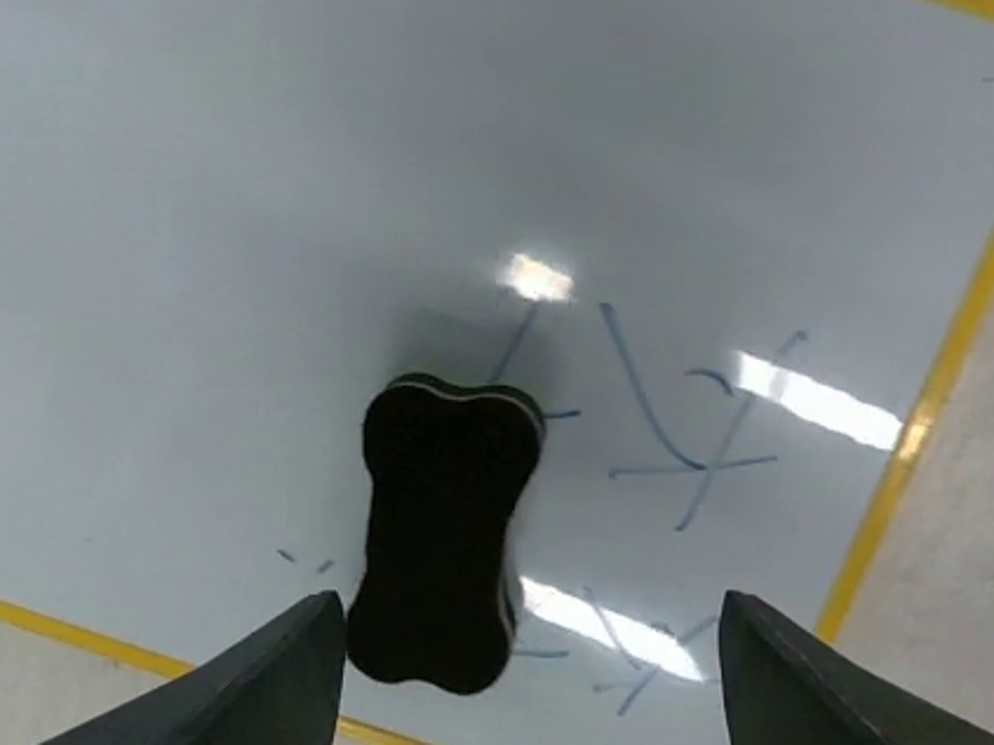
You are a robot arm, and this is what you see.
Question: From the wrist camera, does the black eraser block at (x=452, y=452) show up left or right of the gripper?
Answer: Hmm, left.

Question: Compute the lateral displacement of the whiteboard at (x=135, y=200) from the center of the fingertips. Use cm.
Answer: About 9.4 cm to the left, I think.

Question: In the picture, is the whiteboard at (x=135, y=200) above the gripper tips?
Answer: Yes.

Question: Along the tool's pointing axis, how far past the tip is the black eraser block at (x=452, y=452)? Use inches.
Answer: 2.3 in along the approach axis.

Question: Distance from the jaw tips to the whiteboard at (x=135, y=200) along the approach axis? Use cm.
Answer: Something like 11.4 cm.

